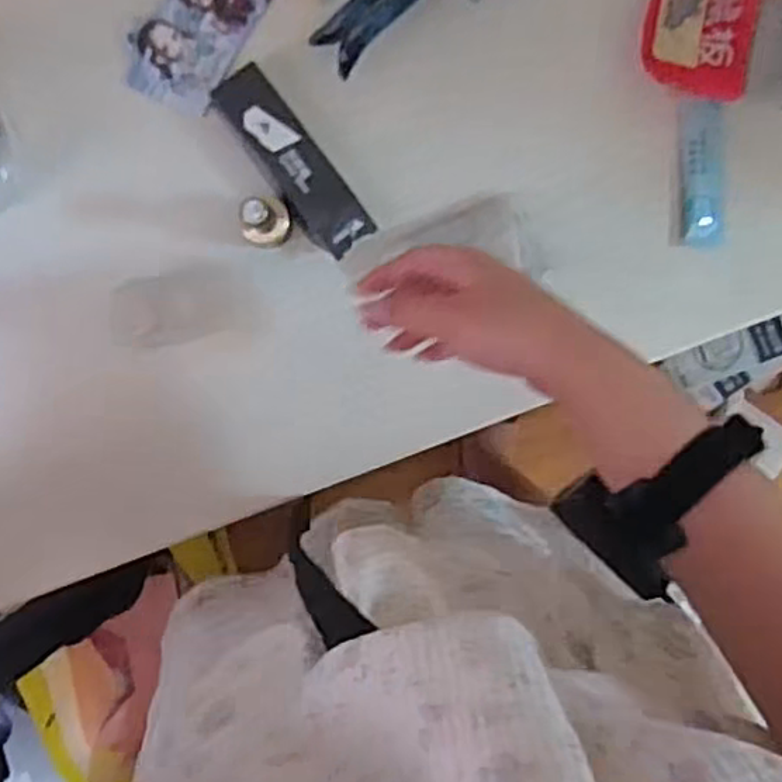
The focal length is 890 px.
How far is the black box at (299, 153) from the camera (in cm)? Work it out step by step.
Endpoints: (227, 77), (354, 246)
True size ≈ 14.6 cm
Size in the image = √((354 - 227)² + (246 - 77)²) = 211 px
Distance from the camera = focal length × true size / size in the image = 890 × 14.6 / 211 = 61.6 cm
